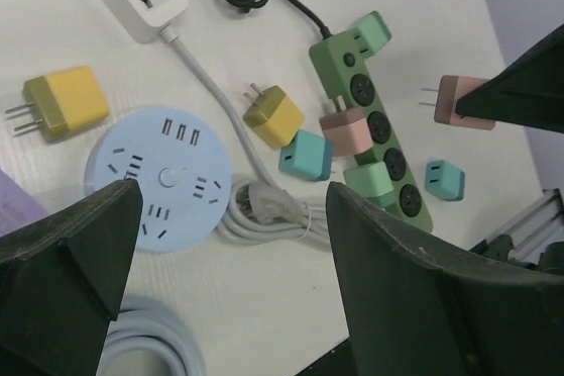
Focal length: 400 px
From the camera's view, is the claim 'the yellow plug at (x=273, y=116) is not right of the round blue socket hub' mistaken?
Yes.
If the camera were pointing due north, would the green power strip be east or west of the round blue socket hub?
East.
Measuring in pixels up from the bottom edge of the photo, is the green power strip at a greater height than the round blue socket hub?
Yes.
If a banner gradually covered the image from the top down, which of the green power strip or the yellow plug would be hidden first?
The green power strip.
